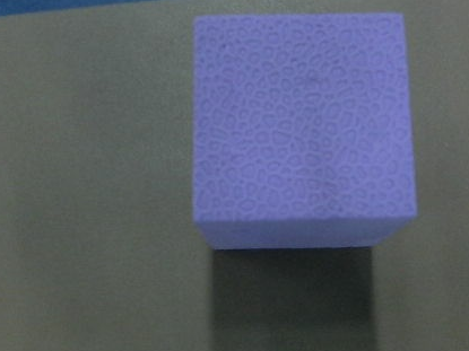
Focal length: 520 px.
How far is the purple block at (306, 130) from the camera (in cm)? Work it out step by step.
Actual size ~ 6.0 cm
Opposite edges: (193, 132), (411, 129)
Size in the image = sqrt((411 - 193)**2 + (132 - 129)**2) = 218 px
Depth = focal length * actual size / size in the image = 520 * 6.0 / 218 = 14.3 cm
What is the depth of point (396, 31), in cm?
14.8
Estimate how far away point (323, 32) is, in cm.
14.8
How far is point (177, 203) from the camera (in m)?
0.20
